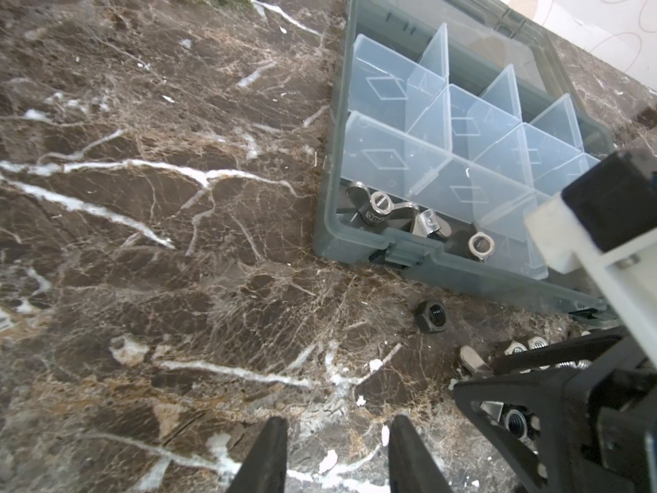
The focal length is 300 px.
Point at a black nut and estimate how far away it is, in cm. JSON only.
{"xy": [433, 315], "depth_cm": 21.7}
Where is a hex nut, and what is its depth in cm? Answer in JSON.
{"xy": [479, 244], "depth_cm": 23.6}
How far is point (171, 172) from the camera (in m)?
0.185
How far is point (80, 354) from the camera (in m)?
0.143
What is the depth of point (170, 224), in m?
0.175
